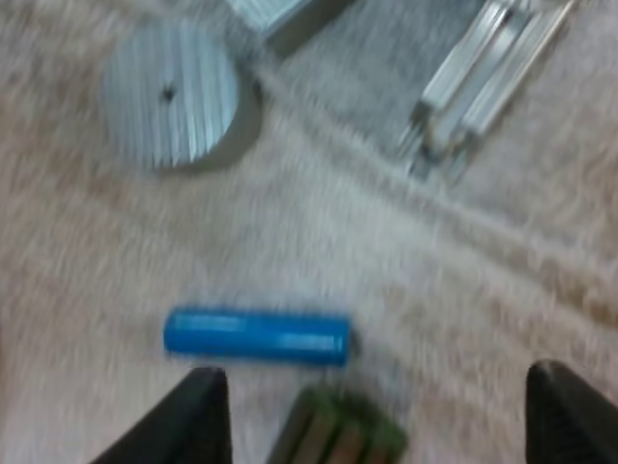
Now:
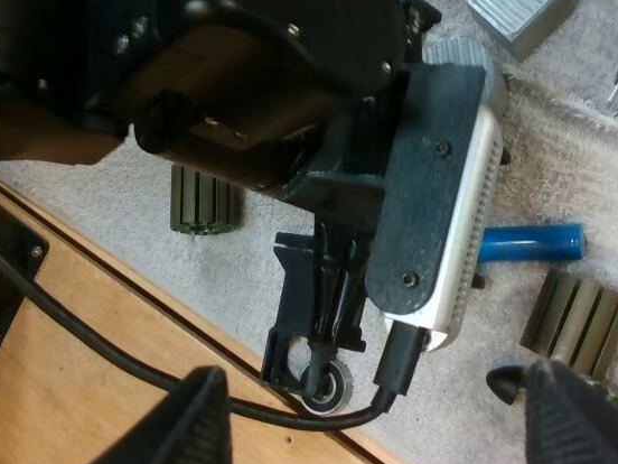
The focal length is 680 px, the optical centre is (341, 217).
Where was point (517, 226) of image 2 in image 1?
[262, 311]
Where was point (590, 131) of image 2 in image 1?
[370, 182]
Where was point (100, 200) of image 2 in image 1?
out of view
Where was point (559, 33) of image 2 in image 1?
[337, 25]
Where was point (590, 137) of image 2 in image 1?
[370, 190]
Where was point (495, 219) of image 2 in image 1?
[235, 294]
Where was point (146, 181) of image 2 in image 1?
out of view
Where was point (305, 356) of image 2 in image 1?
out of view
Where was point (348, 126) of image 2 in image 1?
out of view
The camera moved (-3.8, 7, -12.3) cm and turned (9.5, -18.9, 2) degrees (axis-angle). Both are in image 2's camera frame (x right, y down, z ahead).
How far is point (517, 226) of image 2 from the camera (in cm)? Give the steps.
Match in image 1: (262, 311)
Lens distortion: small
Corrected for the turn = (262, 311) rotated by (-9.5, 18.9, -2) degrees = (496, 432)
Parallax in y = 432 - 226 = 206 px
Pixels from centre = 432 - 217 = 215 px
Depth = (focal length × move down - pixels from centre × move ahead) / parallax = (680 × 7 - 215 × (-12.3)) / 206 = (4760 - (-2644.5)) / 206 = 7404.5 / 206 = 35.9 cm
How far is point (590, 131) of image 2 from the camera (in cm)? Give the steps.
Match in image 1: (370, 182)
Lens distortion: small
Corrected for the turn = (370, 182) rotated by (-9.5, 18.9, -2) degrees = (609, 292)
Parallax in y = 292 - 131 = 161 px
Pixels from centre = 292 - 217 = 75 px
Depth = (focal length × move down - pixels from centre × move ahead) / parallax = (680 × 7 - 75 × (-12.3)) / 161 = (4760 - (-922.5)) / 161 = 5682.5 / 161 = 35.3 cm
